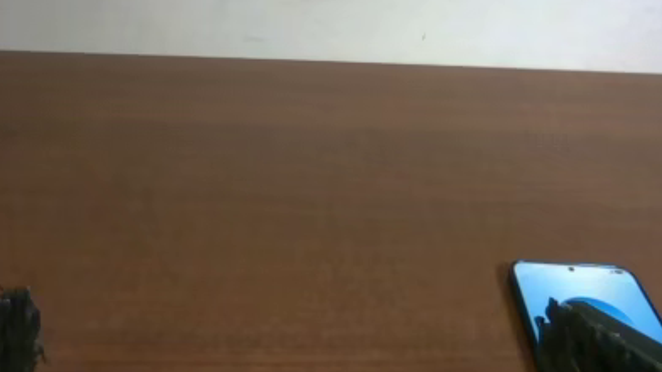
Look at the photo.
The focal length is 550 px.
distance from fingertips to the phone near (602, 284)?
Measured at the fingertips, my distance to the phone near (602, 284) is 302 mm.
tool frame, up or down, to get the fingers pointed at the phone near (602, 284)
For pointing at the phone near (602, 284), the required vertical shift in the gripper's own frame is down.
